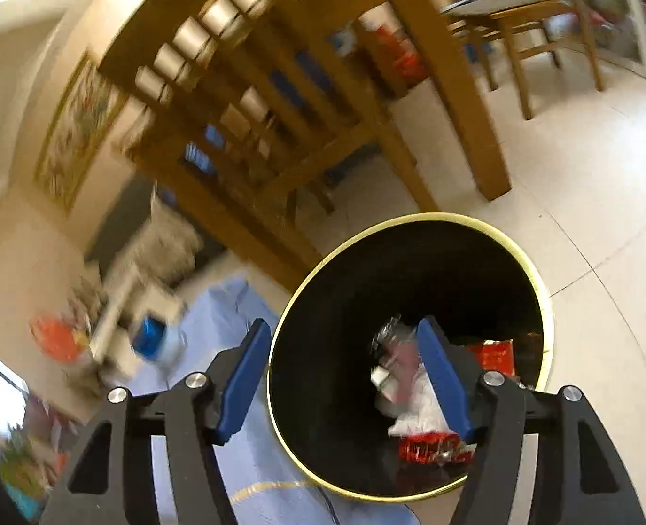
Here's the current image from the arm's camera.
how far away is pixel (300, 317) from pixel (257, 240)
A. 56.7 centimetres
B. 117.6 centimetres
A.
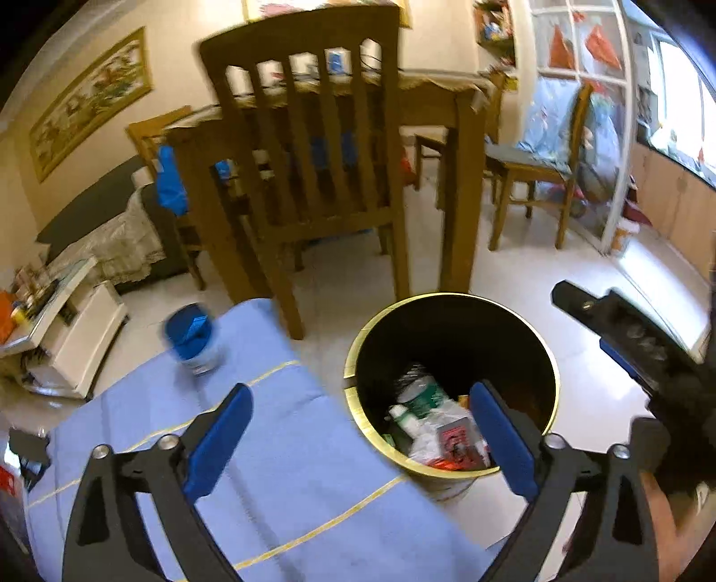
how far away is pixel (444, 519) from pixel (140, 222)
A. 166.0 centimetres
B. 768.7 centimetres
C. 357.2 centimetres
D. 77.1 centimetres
A.
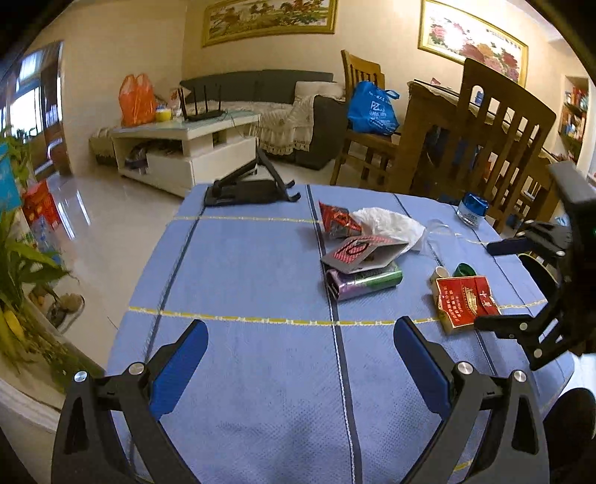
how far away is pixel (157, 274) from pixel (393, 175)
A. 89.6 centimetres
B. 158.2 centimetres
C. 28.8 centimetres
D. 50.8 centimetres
A.
